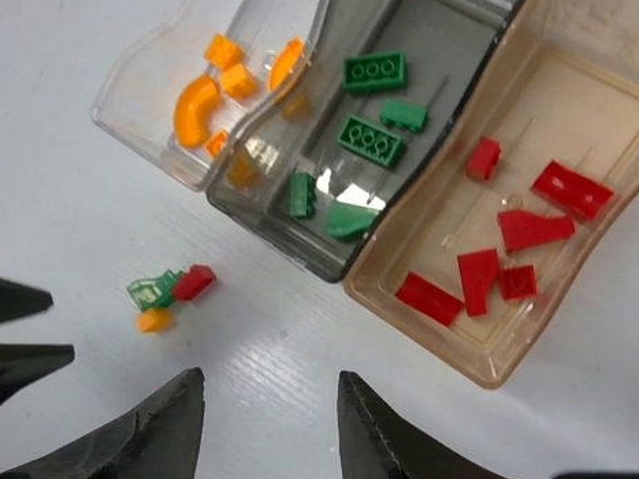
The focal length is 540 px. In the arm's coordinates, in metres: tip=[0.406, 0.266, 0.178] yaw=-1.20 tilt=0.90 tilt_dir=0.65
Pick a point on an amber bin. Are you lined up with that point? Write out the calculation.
Amber bin: pixel (605, 96)
Spot straight below the gripper: (374, 345)
Gap right in the picture ~ 0.114 m
Gap up in the picture ~ 0.125 m
Picture right, in the arm's axes = (cos(yaw), sin(yaw)) = (cos(-1.20), sin(-1.20)) = (0.362, -0.932)
Picture up, in the arm's axes = (-sin(yaw), cos(yaw)) = (0.932, 0.362)
Move = gap right * picture right + gap up * picture up = 0.114 * (0.362, -0.932) + 0.125 * (0.932, 0.362) = (0.158, -0.061) m
Target = tip + move = (0.406, 0.266) + (0.158, -0.061) = (0.564, 0.205) m
Length of the move = sqrt(0.158**2 + (-0.061)**2) = 0.169 m
Lined up (within 0.02 m)? 0.169 >= 0.02, so no
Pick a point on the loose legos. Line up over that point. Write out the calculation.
Loose legos: pixel (166, 293)
Spot straight below the gripper: (374, 345)
Gap right in the picture ~ -0.123 m
Gap up in the picture ~ 0.029 m
Picture right, in the arm's axes = (cos(yaw), sin(yaw)) = (cos(-1.20), sin(-1.20)) = (0.362, -0.932)
Picture up, in the arm's axes = (-sin(yaw), cos(yaw)) = (0.932, 0.362)
Move = gap right * picture right + gap up * picture up = -0.123 * (0.362, -0.932) + 0.029 * (0.932, 0.362) = (-0.017, 0.125) m
Target = tip + move = (0.406, 0.266) + (-0.017, 0.125) = (0.389, 0.391) m
Length of the move = sqrt((-0.017)**2 + 0.125**2) = 0.126 m
Already lined up (within 0.02 m)? 0.126 >= 0.02, so no
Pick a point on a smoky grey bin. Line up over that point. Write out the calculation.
Smoky grey bin: pixel (448, 47)
Spot straight below the gripper: (374, 345)
Gap right in the picture ~ 0.040 m
Gap up in the picture ~ 0.158 m
Picture right, in the arm's axes = (cos(yaw), sin(yaw)) = (cos(-1.20), sin(-1.20)) = (0.362, -0.932)
Picture up, in the arm's axes = (-sin(yaw), cos(yaw)) = (0.932, 0.362)
Move = gap right * picture right + gap up * picture up = 0.040 * (0.362, -0.932) + 0.158 * (0.932, 0.362) = (0.162, 0.020) m
Target = tip + move = (0.406, 0.266) + (0.162, 0.020) = (0.568, 0.286) m
Length of the move = sqrt(0.162**2 + 0.020**2) = 0.163 m
Already lined up (within 0.02 m)? 0.163 >= 0.02, so no
